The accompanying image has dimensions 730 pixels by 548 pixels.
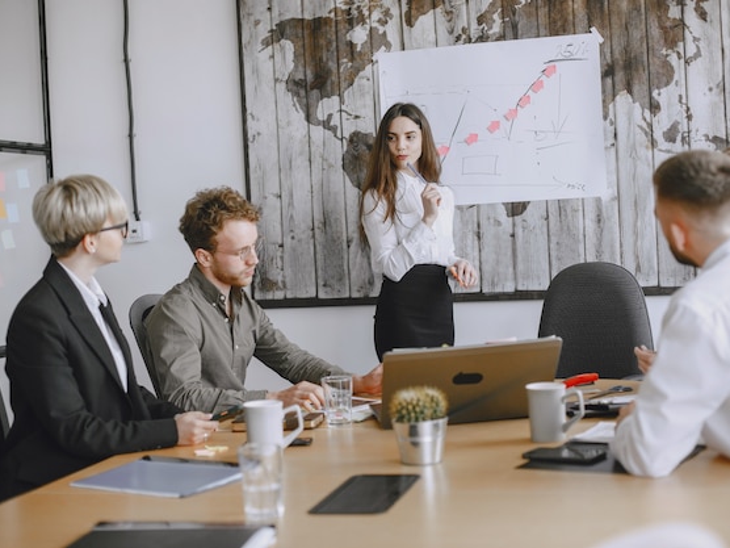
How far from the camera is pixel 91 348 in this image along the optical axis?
2.12 m

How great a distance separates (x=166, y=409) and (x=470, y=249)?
1824 mm

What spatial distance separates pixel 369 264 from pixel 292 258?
34cm

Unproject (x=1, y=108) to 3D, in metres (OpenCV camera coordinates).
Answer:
(-1.62, -0.74, 4.32)

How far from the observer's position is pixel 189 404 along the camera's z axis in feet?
7.90

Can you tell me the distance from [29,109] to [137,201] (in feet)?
2.21

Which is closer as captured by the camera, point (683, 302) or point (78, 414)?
point (683, 302)

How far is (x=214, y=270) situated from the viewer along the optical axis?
2.76m

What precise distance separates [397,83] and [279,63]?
0.53 meters

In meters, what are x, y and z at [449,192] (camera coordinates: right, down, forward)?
(0.33, -0.31, 3.74)

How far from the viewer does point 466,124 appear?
3.83 metres

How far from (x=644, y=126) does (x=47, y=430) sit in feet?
8.39

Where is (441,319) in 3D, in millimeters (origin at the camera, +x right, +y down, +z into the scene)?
(284, 170, 3582)

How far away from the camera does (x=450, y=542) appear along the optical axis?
125 cm

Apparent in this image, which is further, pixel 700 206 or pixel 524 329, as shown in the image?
pixel 524 329

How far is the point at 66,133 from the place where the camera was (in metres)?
4.38

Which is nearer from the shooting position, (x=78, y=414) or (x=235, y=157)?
(x=78, y=414)

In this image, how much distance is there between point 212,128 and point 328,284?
857 millimetres

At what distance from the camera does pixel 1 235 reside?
162 inches

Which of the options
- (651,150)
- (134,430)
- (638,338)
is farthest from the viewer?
(651,150)

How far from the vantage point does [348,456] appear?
5.91 ft

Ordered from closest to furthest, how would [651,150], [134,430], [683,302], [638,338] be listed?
[683,302] → [134,430] → [638,338] → [651,150]

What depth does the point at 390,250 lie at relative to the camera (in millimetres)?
3651
